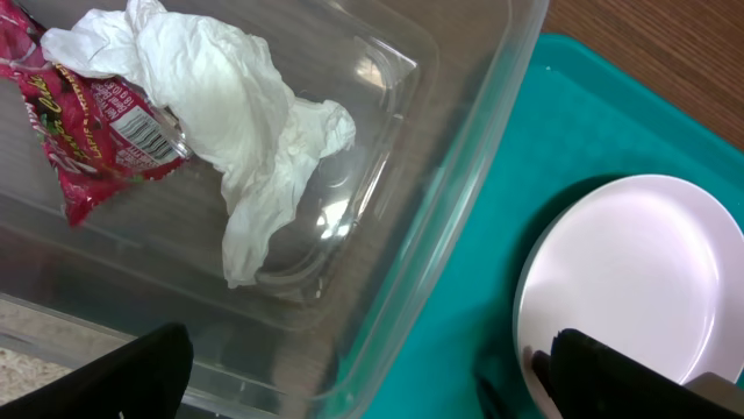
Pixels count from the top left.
> Shift the hand to face the red wrapper near (x=94, y=140): how much over and up or down in cm? No need to be exact.
Just 12 cm to the left and 3 cm up.
> If the gripper were to line up with the crumpled napkin near (x=222, y=93), would it shift left or right?
Pretty sure it's left.
> How far is the red wrapper near (x=94, y=140) in front of your fingers, counting only the direction they point in cm? No need to be exact.
About 9 cm along the axis.
